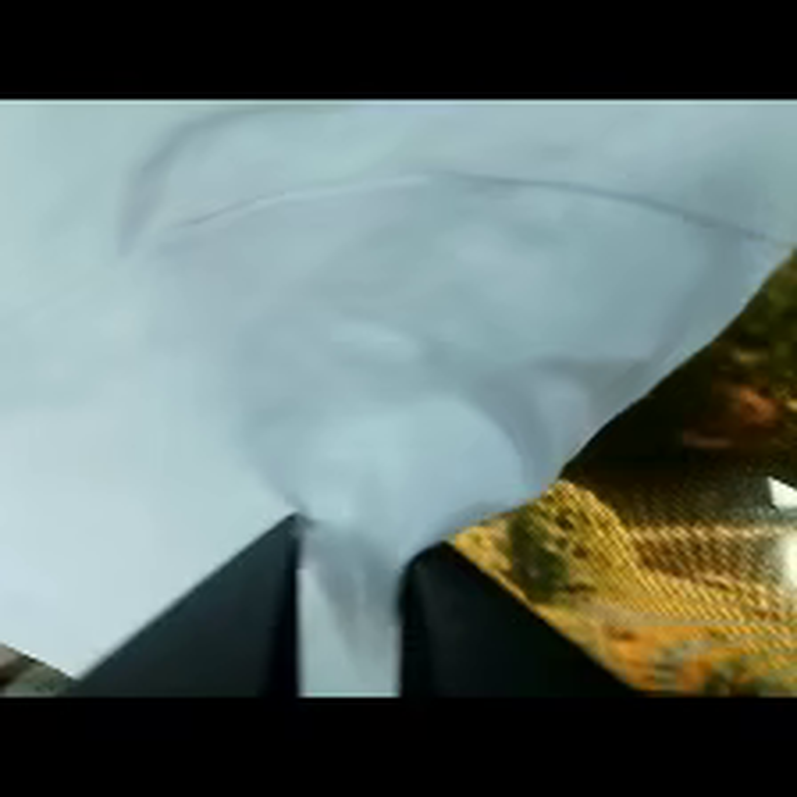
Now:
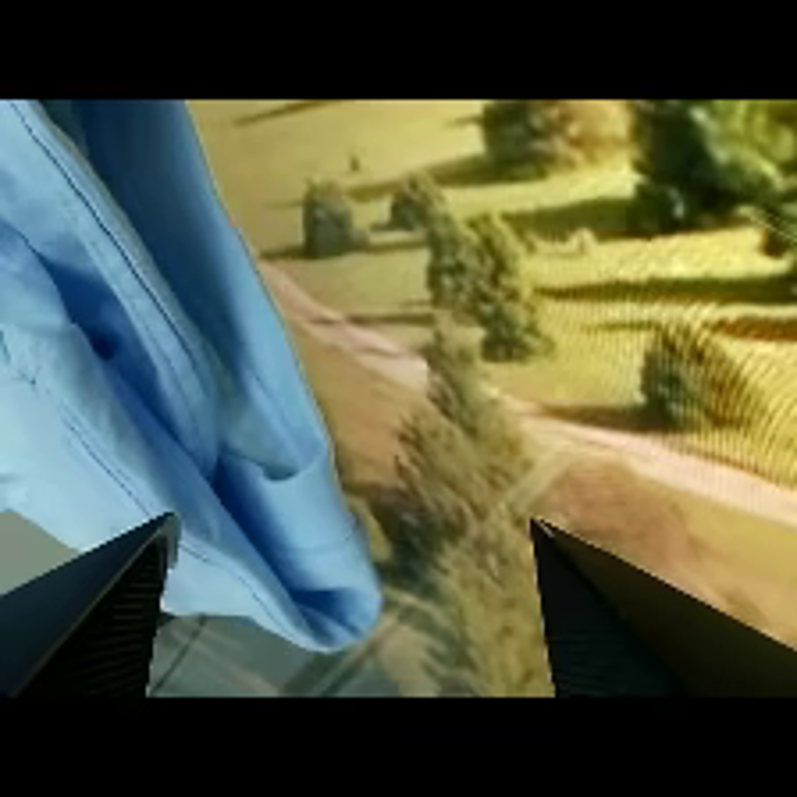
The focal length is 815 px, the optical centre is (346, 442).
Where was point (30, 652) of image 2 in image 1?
on the gripper
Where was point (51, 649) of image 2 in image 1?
on the gripper
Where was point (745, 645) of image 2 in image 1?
on the gripper
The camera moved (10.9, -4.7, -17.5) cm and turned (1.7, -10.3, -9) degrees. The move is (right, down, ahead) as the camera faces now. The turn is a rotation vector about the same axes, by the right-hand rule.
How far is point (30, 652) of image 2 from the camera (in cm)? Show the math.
In image 1: it moves with the camera, so can't triangulate
Depth by eye ≈ 7.8 cm
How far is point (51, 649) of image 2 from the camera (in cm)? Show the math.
In image 1: it moves with the camera, so can't triangulate
Depth by eye ≈ 7.8 cm
